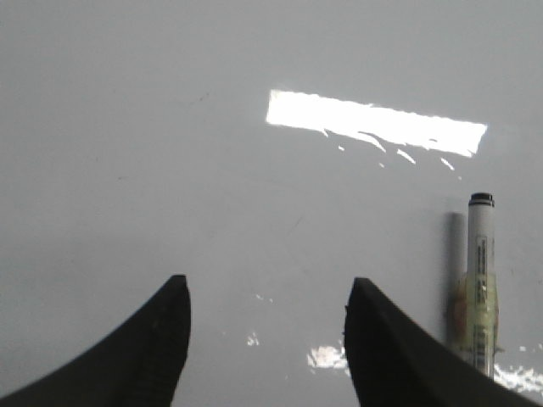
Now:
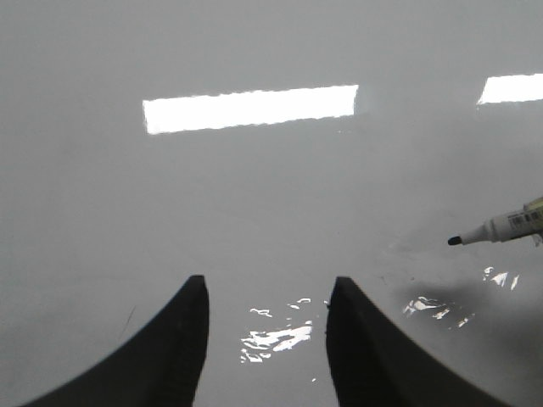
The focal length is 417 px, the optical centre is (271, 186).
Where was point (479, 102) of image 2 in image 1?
out of view
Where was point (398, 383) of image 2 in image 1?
on the gripper
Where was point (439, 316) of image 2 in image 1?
out of view
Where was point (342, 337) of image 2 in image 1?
on the gripper
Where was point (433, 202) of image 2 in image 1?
out of view
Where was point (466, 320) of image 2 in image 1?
out of view
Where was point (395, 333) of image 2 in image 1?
on the gripper
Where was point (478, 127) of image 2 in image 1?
out of view
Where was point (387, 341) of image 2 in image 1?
on the gripper
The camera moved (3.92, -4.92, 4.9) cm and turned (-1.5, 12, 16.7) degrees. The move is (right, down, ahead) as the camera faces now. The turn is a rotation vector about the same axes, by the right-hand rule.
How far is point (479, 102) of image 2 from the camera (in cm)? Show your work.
In image 1: out of view, so can't triangulate
Estimated depth ≈ 32.3 cm
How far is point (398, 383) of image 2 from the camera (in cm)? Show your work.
In image 1: it moves with the camera, so can't triangulate
Estimated depth ≈ 6.8 cm
